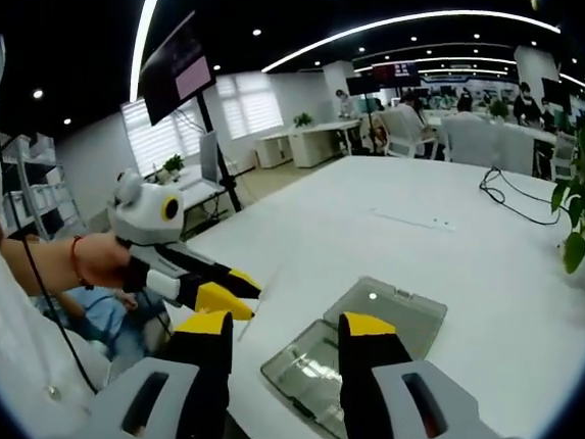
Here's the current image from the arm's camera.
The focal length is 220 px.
Of the point at column 437, row 298 and the point at column 166, row 297, the camera is farther from the point at column 437, row 298.
The actual distance between the point at column 252, row 94 and the point at column 238, row 307 is close to five hundred ninety-three centimetres.
The camera sees the point at column 422, row 91 at a depth of four hundred seventy-six centimetres.
The point at column 252, row 94 lies at roughly four hundred ninety-four centimetres from the camera.
The distance from the camera to the point at column 260, row 127 is five hundred twenty-five centimetres.
The distance from the camera to the point at column 238, row 307 comes out to sixteen centimetres.
